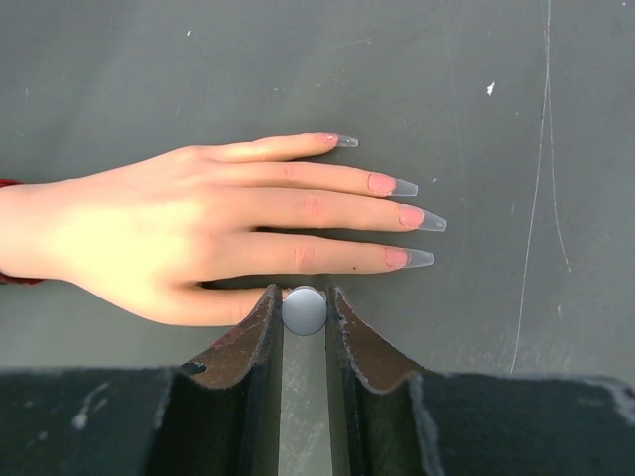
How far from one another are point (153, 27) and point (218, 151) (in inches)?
4.23

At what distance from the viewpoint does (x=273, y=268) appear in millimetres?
171

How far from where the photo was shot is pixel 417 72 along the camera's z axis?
192mm

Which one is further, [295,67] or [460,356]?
[295,67]

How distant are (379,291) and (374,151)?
68 mm

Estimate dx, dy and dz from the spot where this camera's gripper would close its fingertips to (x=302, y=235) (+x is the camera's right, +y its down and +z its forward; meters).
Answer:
(-0.003, -0.023, 0.025)

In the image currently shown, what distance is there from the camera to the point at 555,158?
174mm

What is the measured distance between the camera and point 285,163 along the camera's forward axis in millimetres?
182

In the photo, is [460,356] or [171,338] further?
[171,338]

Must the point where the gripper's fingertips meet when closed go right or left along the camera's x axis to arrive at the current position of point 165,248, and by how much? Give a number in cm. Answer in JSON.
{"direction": "left", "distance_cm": 6.1}

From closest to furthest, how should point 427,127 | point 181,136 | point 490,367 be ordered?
point 490,367 → point 427,127 → point 181,136

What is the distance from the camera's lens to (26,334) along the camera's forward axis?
21.4 cm

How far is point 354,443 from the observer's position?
0.058 meters

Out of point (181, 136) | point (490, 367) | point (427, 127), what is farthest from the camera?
point (181, 136)

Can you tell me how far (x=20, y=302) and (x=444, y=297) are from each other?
9.05 inches

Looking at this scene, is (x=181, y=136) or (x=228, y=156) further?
(x=181, y=136)

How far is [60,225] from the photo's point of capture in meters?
0.174

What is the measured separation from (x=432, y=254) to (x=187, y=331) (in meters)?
0.126

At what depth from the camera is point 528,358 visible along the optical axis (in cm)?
16.4

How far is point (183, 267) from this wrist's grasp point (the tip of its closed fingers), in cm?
5.8

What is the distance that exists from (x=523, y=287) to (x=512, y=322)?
16mm

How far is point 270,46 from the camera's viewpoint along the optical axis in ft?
0.692

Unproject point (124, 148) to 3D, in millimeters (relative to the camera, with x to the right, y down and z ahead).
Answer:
(-110, -53, 220)

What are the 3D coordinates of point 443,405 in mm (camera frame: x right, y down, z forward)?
(11, 14, 32)

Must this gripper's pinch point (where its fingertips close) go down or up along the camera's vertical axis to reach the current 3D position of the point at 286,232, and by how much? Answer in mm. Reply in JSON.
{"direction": "up", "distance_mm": 24}

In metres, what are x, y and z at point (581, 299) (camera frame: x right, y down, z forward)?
(0.112, 0.025, 0.163)

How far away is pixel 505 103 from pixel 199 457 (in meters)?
0.195
